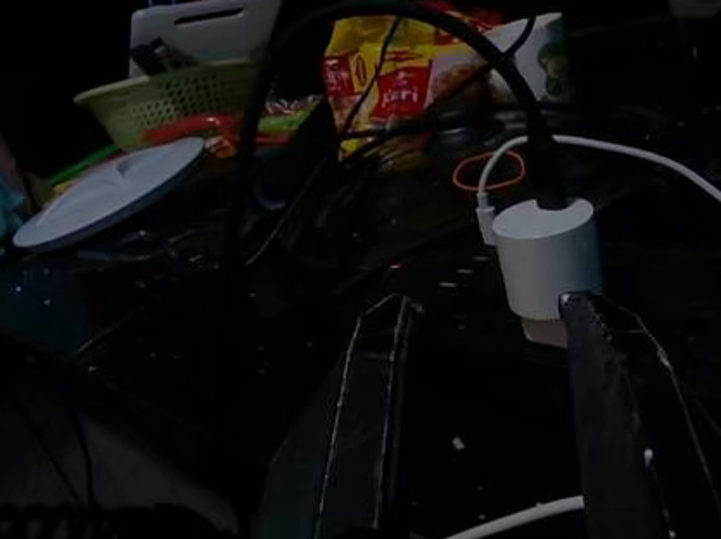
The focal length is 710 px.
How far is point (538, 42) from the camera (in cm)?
58.0
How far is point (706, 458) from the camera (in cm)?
7.1
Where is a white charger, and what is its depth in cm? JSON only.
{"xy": [547, 263], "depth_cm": 21.8}
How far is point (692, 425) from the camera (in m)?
0.075
